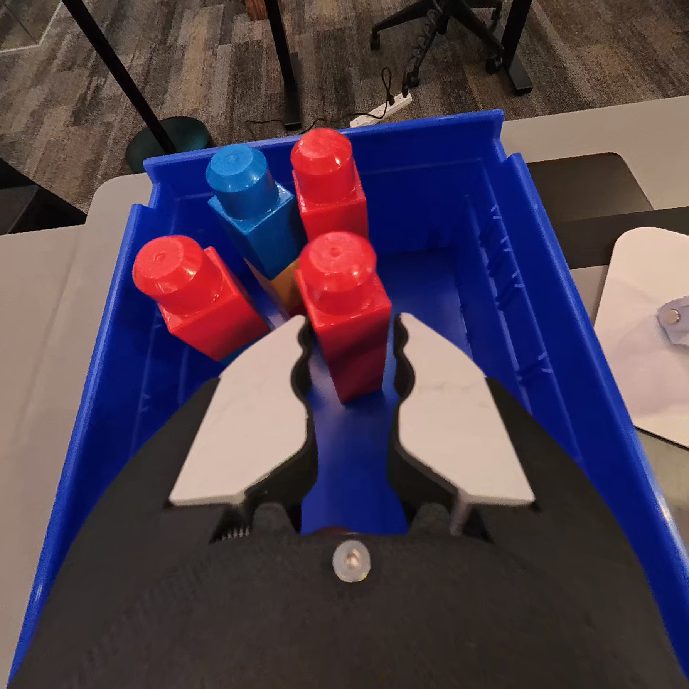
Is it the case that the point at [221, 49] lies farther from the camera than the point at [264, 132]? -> Yes
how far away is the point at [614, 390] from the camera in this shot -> 0.11 meters
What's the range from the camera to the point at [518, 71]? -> 1.37 meters
